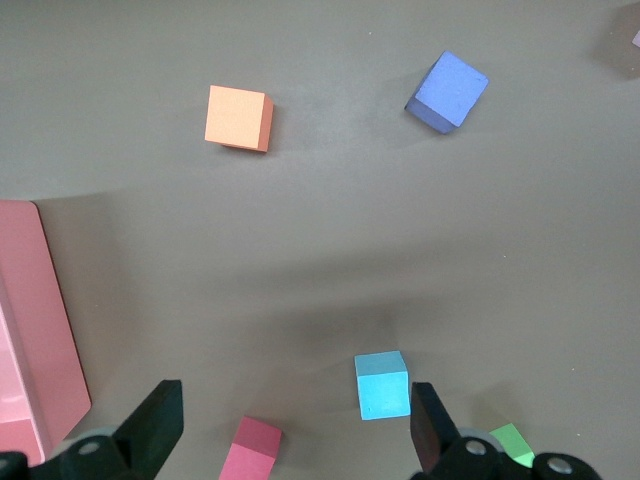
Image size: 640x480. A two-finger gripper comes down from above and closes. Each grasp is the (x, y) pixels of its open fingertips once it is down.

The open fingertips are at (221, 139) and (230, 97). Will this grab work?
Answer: No

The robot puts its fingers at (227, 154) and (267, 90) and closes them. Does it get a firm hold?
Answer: Yes

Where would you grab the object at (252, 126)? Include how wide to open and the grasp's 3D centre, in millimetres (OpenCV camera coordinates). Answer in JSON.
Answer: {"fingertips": [[216, 150], [264, 89]], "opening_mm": 89, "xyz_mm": [-96, -144, 448]}

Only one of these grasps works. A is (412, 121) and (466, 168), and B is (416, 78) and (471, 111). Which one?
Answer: B

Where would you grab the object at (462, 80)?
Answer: [[415, 75], [471, 115]]

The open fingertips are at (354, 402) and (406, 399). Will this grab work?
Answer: Yes

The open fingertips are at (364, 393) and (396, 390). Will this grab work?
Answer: No

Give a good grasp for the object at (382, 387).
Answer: [[349, 386], [408, 380]]

